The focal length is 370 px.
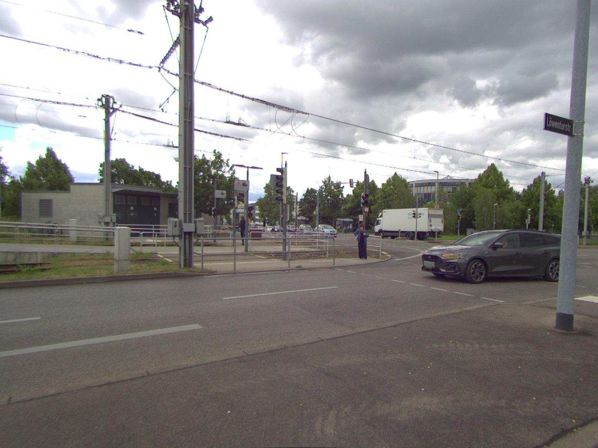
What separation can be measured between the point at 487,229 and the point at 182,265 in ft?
180

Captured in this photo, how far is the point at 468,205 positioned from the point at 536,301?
61195 mm

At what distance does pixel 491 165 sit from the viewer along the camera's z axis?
219ft

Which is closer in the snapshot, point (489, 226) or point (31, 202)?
point (31, 202)

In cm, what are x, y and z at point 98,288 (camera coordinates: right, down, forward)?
(-429, 133, 791)

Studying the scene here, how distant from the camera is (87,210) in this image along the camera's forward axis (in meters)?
27.3

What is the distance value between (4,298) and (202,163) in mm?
25846

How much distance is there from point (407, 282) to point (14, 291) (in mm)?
8687

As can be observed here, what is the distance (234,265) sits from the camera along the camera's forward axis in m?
12.1

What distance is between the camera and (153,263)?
12140 millimetres

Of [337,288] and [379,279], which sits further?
[379,279]

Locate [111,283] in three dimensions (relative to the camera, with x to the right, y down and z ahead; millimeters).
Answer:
(-4379, 1339, 8641)

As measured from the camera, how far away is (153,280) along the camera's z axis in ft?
29.7

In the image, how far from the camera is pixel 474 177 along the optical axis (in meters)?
66.5

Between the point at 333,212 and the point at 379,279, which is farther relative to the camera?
the point at 333,212

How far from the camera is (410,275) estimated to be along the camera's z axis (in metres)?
10.6

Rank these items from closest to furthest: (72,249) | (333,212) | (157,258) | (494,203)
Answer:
(157,258) < (72,249) < (494,203) < (333,212)

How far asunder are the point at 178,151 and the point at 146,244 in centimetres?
920

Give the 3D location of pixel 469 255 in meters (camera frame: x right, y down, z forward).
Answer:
(4.77, 0.83, 10.19)

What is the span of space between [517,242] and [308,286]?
6681 millimetres

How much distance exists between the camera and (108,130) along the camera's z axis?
22240 mm

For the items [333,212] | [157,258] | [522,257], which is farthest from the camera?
[333,212]

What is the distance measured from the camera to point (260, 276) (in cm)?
984
